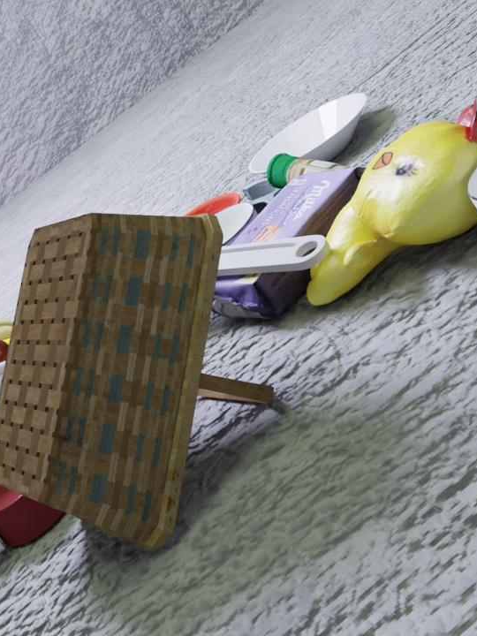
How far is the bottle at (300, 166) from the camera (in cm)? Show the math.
Edge pixels: (271, 186), (335, 163)
Actual size ≈ 7.6 cm
Size in the image = √((335 − 271)² + (186 − 163)²) = 68 px
Focal length ≈ 810 px
Distance = focal length × actual size ÷ size in the image = 810 × 7.6 ÷ 68 = 90.5 cm
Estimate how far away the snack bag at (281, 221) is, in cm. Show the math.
Edge pixels: (213, 310), (363, 169)
Actual size ≈ 20.5 cm
Size in the image = √((363 − 213)² + (310 − 169)²) = 206 px
Distance = focal length × actual size ÷ size in the image = 810 × 20.5 ÷ 206 = 80.6 cm
